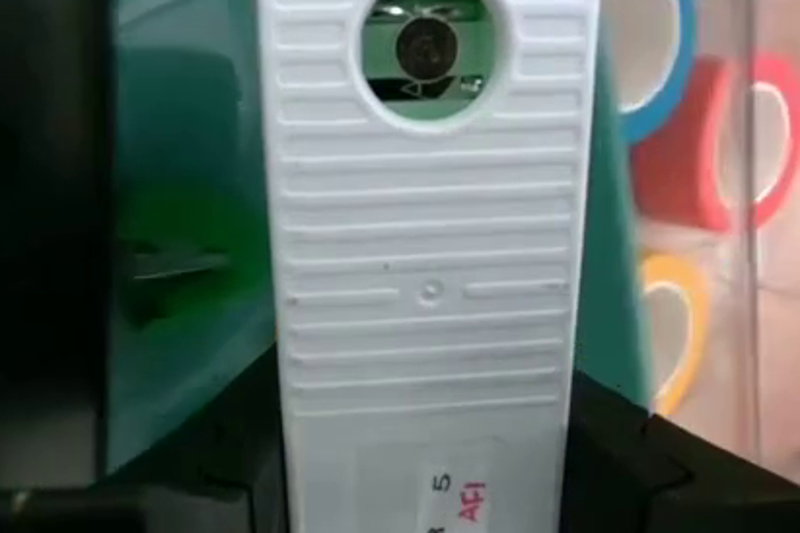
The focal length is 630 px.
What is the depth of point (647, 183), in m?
0.214
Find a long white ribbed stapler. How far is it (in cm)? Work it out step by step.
Location: (423, 181)
Endpoints: (271, 239), (582, 239)
Span in the image = 582 - 271 = 311 px
Actual span ≈ 3.2 cm
Depth = focal length · actual span / span in the image = 630 · 3.2 / 311 = 6.5 cm
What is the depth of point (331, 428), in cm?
7.0
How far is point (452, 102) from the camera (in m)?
0.063
